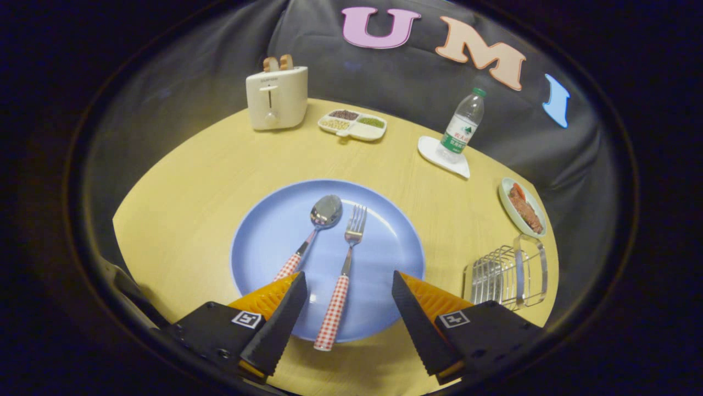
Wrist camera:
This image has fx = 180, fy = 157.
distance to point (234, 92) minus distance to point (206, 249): 32.0 centimetres
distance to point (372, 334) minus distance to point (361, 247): -8.4 centimetres
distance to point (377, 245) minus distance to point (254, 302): 12.7 centimetres
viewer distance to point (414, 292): 10.6 centimetres
